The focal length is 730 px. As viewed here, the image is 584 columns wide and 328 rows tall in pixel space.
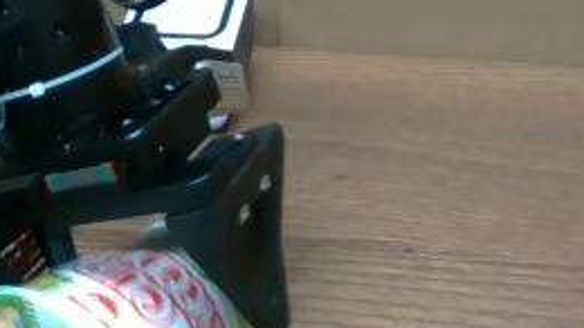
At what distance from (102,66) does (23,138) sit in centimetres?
3.7

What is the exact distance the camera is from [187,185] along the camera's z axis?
23.7 cm

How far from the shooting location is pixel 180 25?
0.520 m

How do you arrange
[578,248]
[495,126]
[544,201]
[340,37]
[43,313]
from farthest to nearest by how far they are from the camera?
1. [340,37]
2. [495,126]
3. [544,201]
4. [578,248]
5. [43,313]

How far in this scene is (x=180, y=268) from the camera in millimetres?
277

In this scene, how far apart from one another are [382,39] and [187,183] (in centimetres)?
43.3

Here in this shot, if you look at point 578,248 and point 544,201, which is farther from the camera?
point 544,201

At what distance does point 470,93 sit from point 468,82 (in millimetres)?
19

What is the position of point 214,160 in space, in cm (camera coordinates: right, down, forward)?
(-2.7, -0.2, 25.1)

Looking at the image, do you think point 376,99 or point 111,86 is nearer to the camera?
point 111,86

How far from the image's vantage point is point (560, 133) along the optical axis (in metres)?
0.516

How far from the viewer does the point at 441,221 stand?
43.5cm

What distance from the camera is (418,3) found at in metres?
0.614

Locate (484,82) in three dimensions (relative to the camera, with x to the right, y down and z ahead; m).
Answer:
(0.151, -0.066, 0.587)

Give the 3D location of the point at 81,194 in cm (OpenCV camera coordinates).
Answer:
(-7.2, 1.0, 24.8)

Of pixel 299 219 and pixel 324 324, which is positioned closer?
pixel 324 324

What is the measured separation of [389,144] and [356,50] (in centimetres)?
16.6

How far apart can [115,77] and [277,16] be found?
41.1 cm

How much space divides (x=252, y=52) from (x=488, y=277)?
0.328 metres

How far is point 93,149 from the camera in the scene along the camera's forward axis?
240 mm

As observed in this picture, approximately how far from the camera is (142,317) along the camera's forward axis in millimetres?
251

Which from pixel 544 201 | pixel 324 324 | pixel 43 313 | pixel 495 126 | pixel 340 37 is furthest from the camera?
pixel 340 37

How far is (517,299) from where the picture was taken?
379 mm
